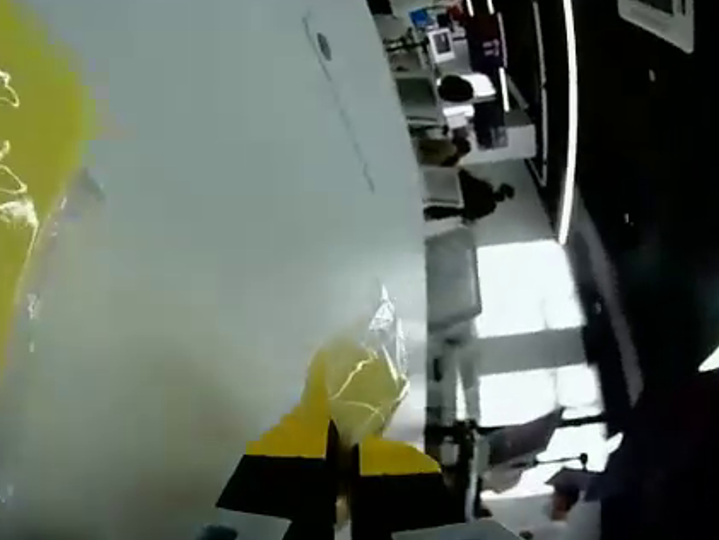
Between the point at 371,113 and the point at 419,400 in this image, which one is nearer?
the point at 371,113

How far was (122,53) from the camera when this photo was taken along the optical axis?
0.112 m

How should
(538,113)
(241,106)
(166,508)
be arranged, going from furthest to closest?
(538,113)
(241,106)
(166,508)

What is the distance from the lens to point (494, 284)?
192.35 inches

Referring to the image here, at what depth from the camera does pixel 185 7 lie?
148 mm

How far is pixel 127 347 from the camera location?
0.379 ft

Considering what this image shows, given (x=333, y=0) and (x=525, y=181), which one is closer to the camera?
(x=333, y=0)

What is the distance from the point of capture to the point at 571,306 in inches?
171.07

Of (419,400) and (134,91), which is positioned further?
(419,400)

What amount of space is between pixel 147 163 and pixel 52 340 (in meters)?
0.086

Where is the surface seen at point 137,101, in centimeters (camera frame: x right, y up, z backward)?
(-9.7, 7.3, -12.4)

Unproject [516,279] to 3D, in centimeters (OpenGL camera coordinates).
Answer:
(223.5, -14.9, -481.5)

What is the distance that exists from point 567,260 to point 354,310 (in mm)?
5274

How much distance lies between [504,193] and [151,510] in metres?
3.656

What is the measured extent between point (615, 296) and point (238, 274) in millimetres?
4415

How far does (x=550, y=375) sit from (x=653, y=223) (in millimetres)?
2300

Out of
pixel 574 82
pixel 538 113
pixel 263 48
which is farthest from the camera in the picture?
pixel 538 113

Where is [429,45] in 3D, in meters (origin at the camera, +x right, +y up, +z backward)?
(0.632, 1.950, -2.683)

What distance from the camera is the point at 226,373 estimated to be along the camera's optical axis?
17.3 centimetres

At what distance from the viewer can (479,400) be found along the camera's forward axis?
4.104 m

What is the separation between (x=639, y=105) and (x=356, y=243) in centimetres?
340.7

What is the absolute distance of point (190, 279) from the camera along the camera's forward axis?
156mm

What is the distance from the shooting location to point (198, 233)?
164 mm
